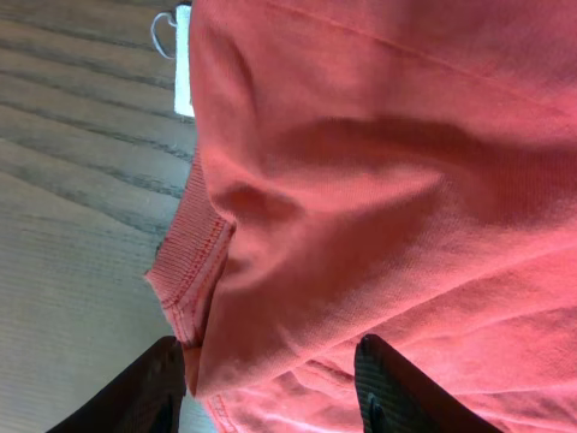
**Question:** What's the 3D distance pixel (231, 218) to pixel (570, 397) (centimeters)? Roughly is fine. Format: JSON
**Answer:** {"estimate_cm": 17}

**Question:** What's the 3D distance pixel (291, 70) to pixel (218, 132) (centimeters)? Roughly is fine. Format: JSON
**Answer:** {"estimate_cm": 3}

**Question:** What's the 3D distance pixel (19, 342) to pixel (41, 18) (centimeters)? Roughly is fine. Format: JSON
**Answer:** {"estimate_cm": 16}

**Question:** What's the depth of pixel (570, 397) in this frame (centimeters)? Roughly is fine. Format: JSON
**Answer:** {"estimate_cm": 18}

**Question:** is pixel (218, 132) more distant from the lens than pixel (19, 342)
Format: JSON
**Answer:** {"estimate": false}

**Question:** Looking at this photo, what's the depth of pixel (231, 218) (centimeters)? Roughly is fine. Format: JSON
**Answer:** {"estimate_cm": 13}

